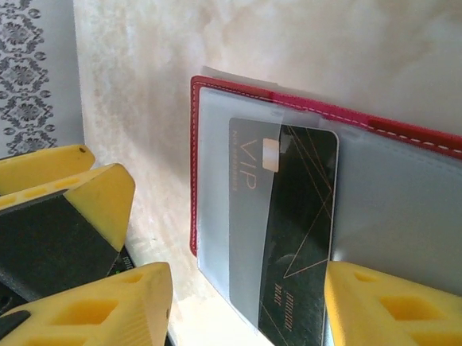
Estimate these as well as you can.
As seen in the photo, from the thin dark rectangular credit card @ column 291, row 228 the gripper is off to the left.
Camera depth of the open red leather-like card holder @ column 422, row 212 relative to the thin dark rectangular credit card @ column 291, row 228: closer.
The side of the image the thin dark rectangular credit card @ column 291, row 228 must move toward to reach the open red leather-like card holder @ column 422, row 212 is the right.
